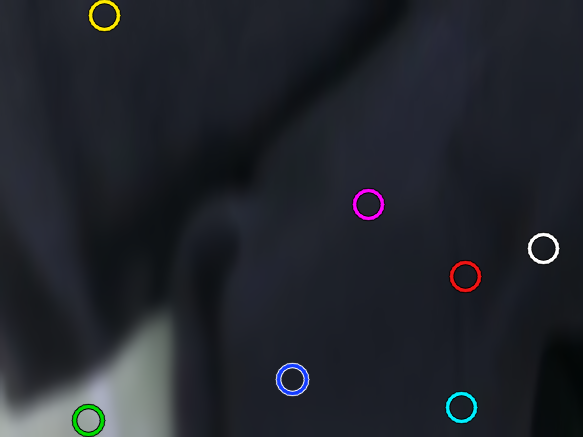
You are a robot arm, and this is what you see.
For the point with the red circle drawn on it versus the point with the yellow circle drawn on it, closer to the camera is the point with the yellow circle drawn on it.
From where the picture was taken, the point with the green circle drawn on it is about 0.173 m away.
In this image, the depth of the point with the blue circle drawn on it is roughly 0.194 m.
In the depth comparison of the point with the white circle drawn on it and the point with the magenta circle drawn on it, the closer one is the point with the magenta circle drawn on it.
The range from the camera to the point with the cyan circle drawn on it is 0.217 m.
